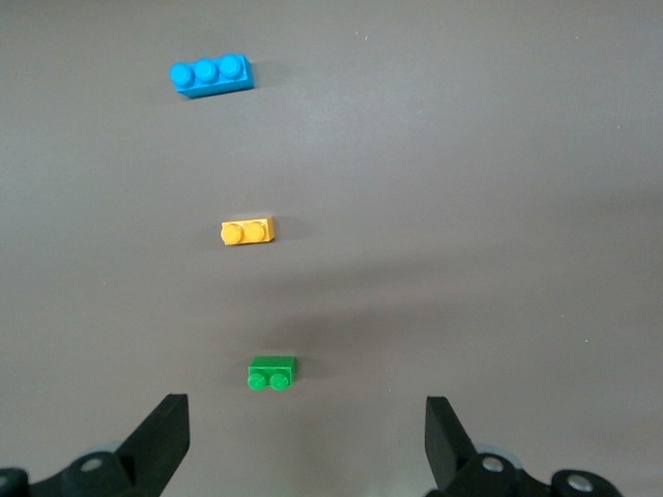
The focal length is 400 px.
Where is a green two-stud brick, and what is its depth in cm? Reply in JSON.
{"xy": [271, 372], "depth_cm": 57.6}
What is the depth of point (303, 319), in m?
0.600
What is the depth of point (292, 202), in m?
0.569
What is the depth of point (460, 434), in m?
0.130
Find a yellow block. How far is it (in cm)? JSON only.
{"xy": [248, 231], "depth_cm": 53.5}
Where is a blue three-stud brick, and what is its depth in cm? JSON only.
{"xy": [210, 75], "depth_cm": 49.9}
